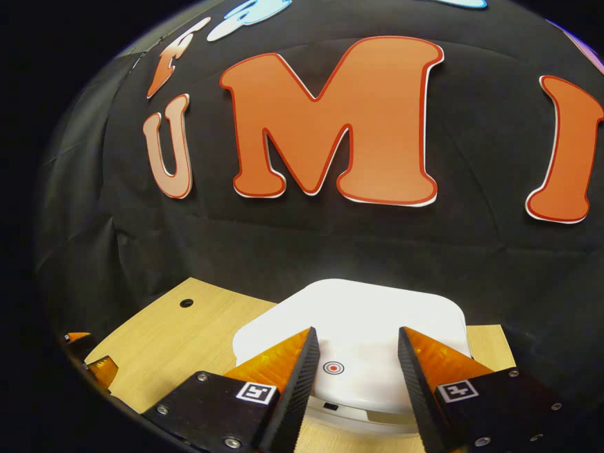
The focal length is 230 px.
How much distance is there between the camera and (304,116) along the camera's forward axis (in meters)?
0.291

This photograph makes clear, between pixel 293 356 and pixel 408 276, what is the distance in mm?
347

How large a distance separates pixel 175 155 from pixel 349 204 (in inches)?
17.64

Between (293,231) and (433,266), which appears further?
(293,231)

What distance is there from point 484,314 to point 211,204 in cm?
71.4

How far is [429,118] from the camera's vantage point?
0.225m

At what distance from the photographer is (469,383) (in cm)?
4.6

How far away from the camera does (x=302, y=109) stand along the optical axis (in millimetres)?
286

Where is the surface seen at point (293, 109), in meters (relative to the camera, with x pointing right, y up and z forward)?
(-0.023, 0.195, 0.291)

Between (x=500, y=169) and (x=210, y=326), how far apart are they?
79.6 centimetres

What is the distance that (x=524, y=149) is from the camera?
0.172 m

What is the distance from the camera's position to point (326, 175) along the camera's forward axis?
33.3cm

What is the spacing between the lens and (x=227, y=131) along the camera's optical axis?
14.41 inches

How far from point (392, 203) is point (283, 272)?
32.5 centimetres

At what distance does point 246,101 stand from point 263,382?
40.0cm

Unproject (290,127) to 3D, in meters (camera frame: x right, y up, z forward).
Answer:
(-0.024, 0.168, 0.309)

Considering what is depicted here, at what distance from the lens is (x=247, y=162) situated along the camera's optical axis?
0.381 metres

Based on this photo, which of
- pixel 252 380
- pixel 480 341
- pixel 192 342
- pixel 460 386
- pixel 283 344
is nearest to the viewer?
pixel 460 386

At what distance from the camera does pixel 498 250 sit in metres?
0.267

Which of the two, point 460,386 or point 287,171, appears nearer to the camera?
point 460,386

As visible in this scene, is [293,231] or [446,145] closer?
[446,145]

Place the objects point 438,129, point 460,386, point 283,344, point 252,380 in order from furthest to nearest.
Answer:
1. point 438,129
2. point 283,344
3. point 252,380
4. point 460,386

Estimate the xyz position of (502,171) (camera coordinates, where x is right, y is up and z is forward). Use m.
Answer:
(0.273, 0.096, 0.209)
